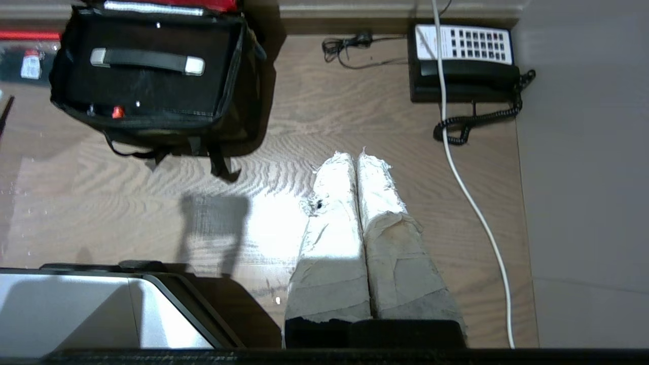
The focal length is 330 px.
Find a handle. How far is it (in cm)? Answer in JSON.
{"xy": [107, 57], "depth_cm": 55.7}
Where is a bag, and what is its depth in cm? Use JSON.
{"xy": [154, 75], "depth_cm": 55.8}
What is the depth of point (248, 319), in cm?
63.0
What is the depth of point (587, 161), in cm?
49.5
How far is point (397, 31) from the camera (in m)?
0.72
